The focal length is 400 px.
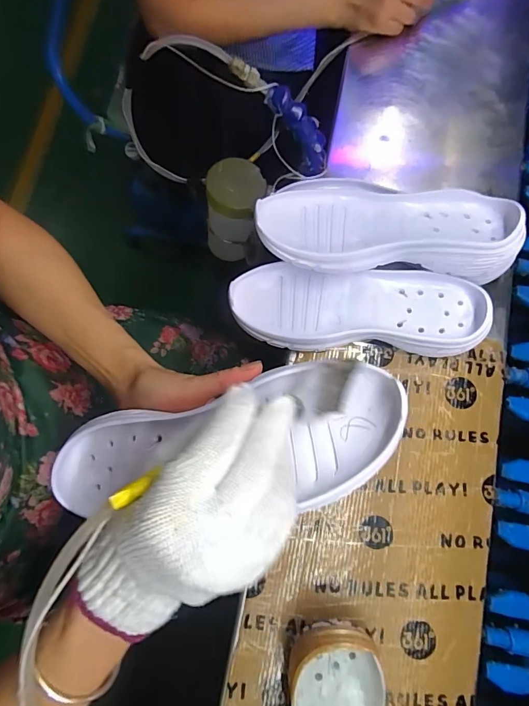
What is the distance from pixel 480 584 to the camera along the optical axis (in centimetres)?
39.3

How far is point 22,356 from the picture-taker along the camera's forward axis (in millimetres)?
382

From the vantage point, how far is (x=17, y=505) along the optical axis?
0.35 meters

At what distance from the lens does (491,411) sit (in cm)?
42.7

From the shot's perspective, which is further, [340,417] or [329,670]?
[329,670]

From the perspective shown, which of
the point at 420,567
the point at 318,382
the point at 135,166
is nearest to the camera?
the point at 318,382

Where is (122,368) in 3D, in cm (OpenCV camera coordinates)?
(-11.7, 1.3, 33.4)

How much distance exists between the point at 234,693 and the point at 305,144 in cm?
53.8

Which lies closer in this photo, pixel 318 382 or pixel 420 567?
pixel 318 382

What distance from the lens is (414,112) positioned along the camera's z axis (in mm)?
503

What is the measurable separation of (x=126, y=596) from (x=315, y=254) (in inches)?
12.42

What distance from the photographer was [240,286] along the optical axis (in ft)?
1.36

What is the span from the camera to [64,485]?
1.011ft

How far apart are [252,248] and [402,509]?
0.37 m

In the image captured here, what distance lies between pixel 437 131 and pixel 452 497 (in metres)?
0.43

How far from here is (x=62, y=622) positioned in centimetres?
23.4

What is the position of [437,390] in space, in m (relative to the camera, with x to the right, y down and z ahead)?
(0.185, 0.040, 0.432)

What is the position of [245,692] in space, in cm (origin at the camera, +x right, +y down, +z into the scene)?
(-1.8, 31.3, 36.9)

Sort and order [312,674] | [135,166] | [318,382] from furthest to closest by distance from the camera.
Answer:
[135,166] > [312,674] > [318,382]

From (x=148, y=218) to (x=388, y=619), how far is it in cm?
103.0

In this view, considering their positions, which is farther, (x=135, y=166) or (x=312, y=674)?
(x=135, y=166)

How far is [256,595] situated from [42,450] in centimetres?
24.3

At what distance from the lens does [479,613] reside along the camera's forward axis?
386mm
